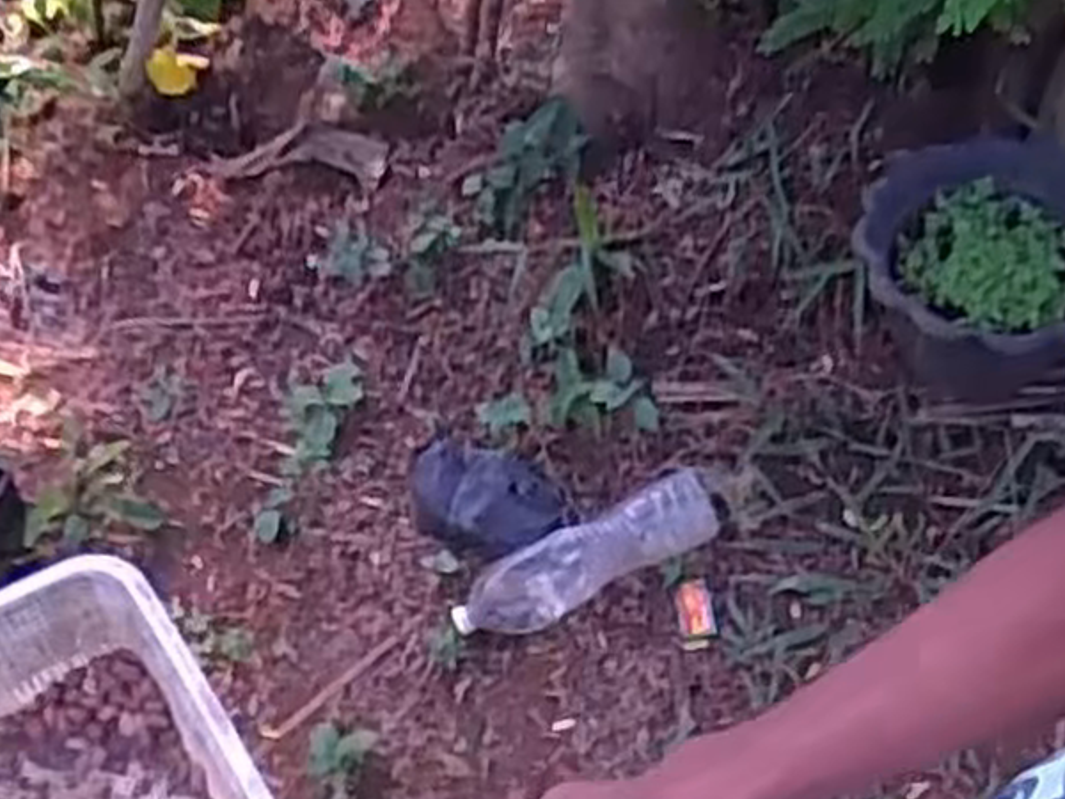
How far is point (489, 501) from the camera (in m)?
1.645
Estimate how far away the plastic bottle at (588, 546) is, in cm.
160.6
